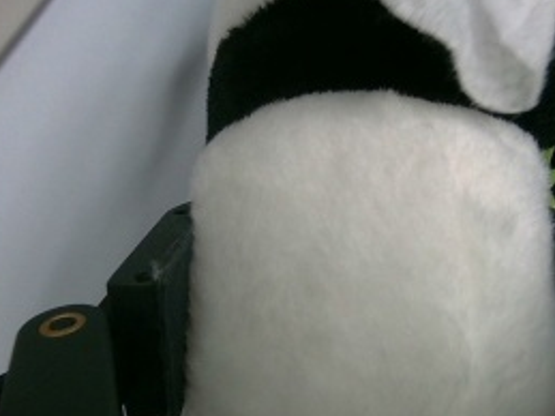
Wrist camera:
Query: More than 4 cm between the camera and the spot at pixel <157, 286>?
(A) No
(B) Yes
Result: B
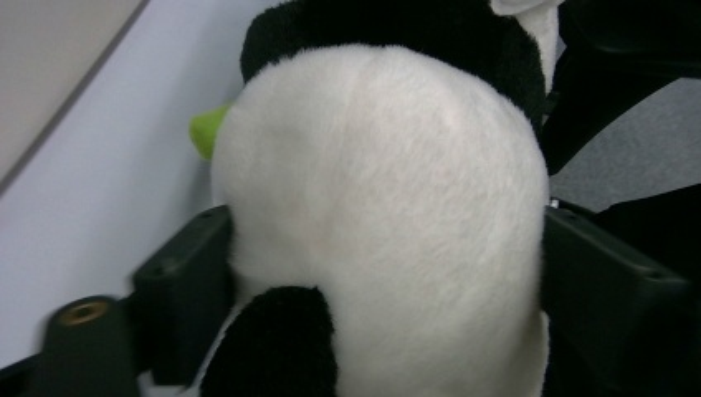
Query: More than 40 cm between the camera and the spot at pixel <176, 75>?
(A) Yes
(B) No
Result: B
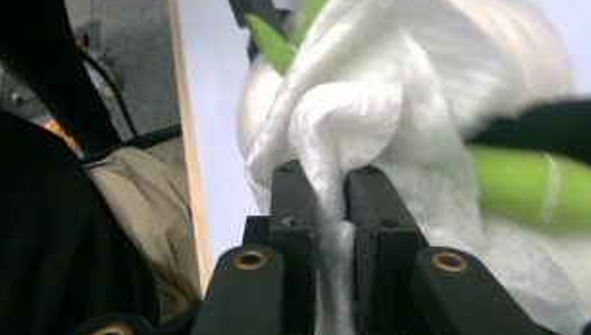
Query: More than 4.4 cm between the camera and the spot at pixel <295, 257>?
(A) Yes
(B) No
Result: A
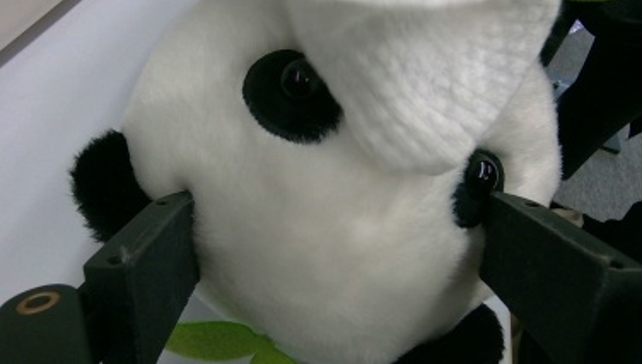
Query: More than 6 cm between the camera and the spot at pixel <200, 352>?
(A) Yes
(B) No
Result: A
